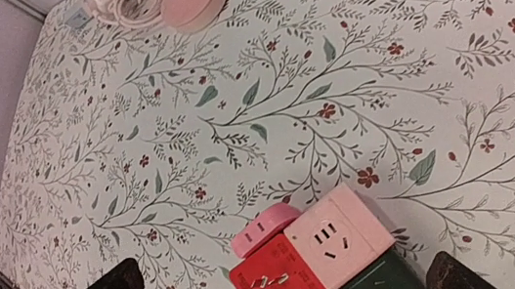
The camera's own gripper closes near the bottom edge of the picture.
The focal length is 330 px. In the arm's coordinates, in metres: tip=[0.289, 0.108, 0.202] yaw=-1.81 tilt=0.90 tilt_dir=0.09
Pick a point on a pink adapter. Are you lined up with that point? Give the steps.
Pink adapter: at (336, 235)
Spot straight below the gripper: (358, 255)
Gap right in the picture ≈ -0.015 m
Gap up in the picture ≈ 0.015 m
Picture right, in the arm's axes = (cos(yaw), sin(yaw)) = (cos(-1.81), sin(-1.81)) = (-0.237, -0.972)
Picture up, in the arm's axes = (-sin(yaw), cos(yaw)) = (0.972, -0.237)
Move = gap right × picture right + gap up × picture up = -0.015 × (-0.237, -0.972) + 0.015 × (0.972, -0.237) = (0.018, 0.011) m
Target = tip + move = (0.289, 0.108) + (0.018, 0.011) = (0.307, 0.119) m
Length of the move = √(0.018² + 0.011²) = 0.021 m
Lined up (within 0.02 m)? 0.021 ≥ 0.02, so no
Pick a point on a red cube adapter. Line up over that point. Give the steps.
Red cube adapter: at (278, 287)
Spot straight below the gripper: (358, 255)
Gap right in the picture ≈ -0.060 m
Gap up in the picture ≈ -0.023 m
Picture right, in the arm's axes = (cos(yaw), sin(yaw)) = (cos(-1.81), sin(-1.81)) = (-0.237, -0.972)
Picture up, in the arm's axes = (-sin(yaw), cos(yaw)) = (0.972, -0.237)
Move = gap right × picture right + gap up × picture up = -0.060 × (-0.237, -0.972) + (-0.023) × (0.972, -0.237) = (-0.008, 0.064) m
Target = tip + move = (0.289, 0.108) + (-0.008, 0.064) = (0.281, 0.172) m
Length of the move = √((-0.008)² + 0.064²) = 0.064 m
Lined up before moving (within 0.02 m)? 0.064 ≥ 0.02, so no
